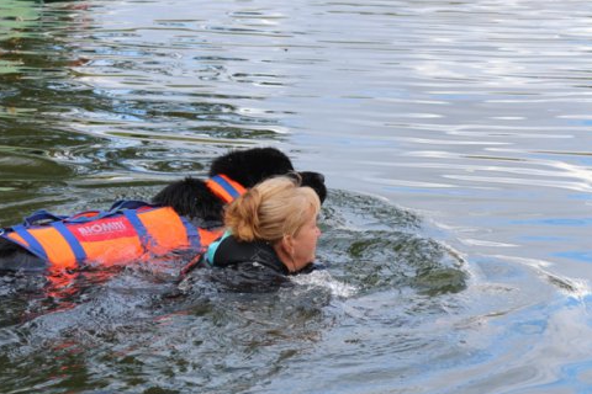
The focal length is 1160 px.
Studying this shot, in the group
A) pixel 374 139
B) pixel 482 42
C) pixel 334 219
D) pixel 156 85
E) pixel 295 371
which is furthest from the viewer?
pixel 482 42

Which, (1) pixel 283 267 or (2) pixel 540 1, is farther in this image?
(2) pixel 540 1

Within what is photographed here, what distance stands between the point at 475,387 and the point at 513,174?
3.59 metres

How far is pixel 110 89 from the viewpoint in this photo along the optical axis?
10.1 meters

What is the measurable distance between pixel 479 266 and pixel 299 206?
128 cm

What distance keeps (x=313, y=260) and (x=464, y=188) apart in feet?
7.12

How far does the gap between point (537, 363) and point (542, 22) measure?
1038cm

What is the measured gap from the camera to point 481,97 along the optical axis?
10219 millimetres

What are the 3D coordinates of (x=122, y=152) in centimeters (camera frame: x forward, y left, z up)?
(807, 121, 32)

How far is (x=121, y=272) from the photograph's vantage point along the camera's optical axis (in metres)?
5.27

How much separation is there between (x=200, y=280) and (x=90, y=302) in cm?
51

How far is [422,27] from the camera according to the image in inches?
553

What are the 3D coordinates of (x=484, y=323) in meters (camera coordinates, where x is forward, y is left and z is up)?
(5.20, -0.84, -0.56)

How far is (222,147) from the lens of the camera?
829cm

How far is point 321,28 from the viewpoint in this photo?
13.9 m

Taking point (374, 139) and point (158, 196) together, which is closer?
point (158, 196)

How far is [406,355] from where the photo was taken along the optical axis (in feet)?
15.7

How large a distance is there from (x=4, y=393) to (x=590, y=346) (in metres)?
2.52

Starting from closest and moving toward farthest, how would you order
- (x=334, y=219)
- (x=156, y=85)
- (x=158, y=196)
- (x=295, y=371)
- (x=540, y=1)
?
(x=295, y=371) < (x=158, y=196) < (x=334, y=219) < (x=156, y=85) < (x=540, y=1)

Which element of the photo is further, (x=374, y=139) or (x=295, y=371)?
(x=374, y=139)

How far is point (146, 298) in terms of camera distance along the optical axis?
520cm

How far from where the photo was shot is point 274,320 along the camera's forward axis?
5125 millimetres

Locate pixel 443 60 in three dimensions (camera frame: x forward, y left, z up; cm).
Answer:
(1187, -149, 138)
